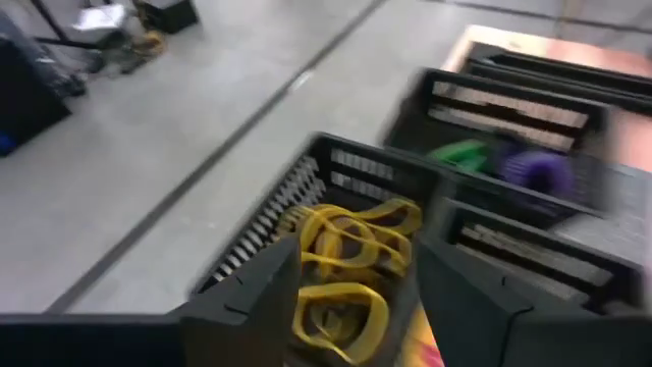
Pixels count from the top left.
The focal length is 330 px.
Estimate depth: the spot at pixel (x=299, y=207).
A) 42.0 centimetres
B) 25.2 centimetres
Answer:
B)
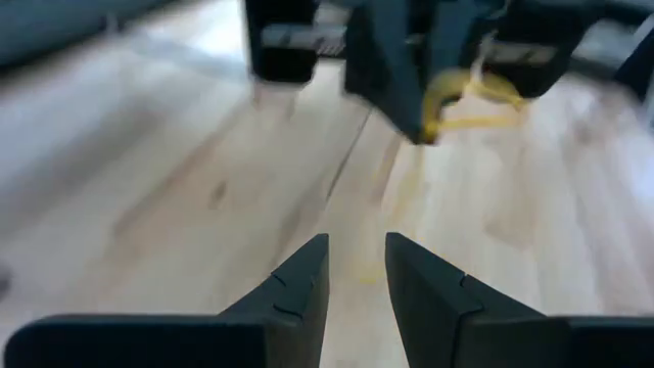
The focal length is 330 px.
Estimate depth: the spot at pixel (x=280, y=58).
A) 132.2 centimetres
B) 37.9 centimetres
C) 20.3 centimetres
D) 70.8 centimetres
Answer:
C)
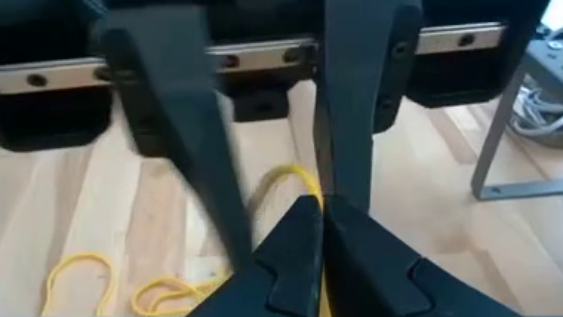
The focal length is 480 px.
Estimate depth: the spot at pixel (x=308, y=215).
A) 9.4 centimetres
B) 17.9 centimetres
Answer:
A)
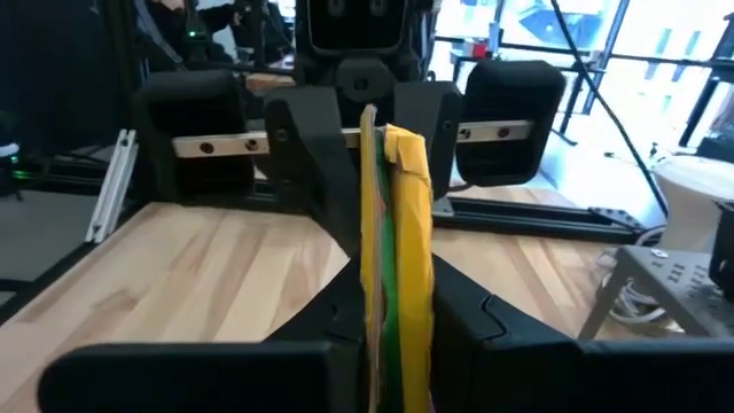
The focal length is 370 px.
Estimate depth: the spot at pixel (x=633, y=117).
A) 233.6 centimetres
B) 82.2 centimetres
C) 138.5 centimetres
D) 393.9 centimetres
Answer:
D)
